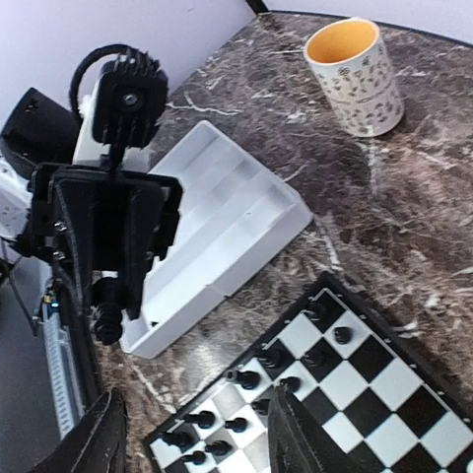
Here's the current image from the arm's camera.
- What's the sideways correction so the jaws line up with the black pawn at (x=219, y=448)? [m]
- The arm's lateral step to align the jaws with the black pawn at (x=219, y=448) is 0.021 m to the right.
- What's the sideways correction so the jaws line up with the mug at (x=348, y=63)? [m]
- The arm's lateral step to align the jaws with the mug at (x=348, y=63) is 0.146 m to the right.
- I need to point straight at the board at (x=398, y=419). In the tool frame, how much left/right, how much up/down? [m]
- Aligning the claw with the board at (x=398, y=419) in the gripper's frame takes 0.156 m to the right and 0.126 m down.
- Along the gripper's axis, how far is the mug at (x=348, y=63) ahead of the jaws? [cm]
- The along-axis distance from the fingertips to the mug at (x=348, y=63) works out to 25.8 cm.
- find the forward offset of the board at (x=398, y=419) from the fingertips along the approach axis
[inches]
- The fingertips would draw even with the board at (x=398, y=419) after a forward move of 2.4 in.
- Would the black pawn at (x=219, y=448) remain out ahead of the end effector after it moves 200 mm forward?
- no
